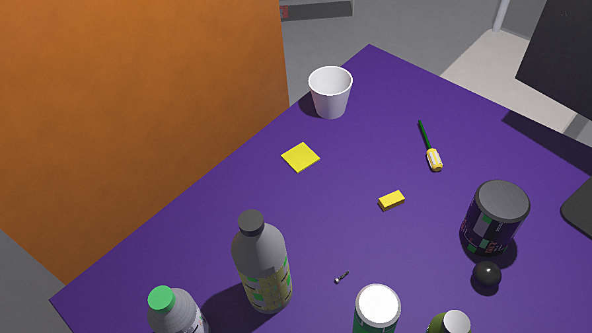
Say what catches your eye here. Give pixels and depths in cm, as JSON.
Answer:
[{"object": "screwdriver", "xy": [431, 152], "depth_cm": 79.9}, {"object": "ball", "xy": [487, 274], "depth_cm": 63.2}, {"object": "block", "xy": [391, 200], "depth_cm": 74.6}, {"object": "bottle", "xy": [174, 312], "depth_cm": 54.1}]

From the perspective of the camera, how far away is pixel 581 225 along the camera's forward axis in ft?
2.298

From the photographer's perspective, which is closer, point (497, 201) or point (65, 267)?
point (497, 201)

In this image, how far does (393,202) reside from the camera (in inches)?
29.27

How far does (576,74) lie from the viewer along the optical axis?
0.657 metres

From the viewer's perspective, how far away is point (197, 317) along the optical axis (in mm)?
578

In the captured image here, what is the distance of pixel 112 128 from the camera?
3.278ft

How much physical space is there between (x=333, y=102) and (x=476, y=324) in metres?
0.448

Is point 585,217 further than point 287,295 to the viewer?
Yes

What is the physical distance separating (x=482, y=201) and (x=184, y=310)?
428 millimetres

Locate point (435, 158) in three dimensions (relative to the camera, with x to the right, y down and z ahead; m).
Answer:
(0.248, -0.015, 0.790)

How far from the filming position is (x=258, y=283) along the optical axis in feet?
1.870

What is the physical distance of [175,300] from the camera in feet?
1.773

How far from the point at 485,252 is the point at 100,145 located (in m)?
0.816

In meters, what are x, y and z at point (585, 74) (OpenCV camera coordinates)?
(0.422, -0.133, 0.646)

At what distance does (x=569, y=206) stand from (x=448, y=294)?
26.2 centimetres

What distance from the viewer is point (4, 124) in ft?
2.669

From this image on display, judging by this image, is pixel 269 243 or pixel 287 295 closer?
pixel 269 243
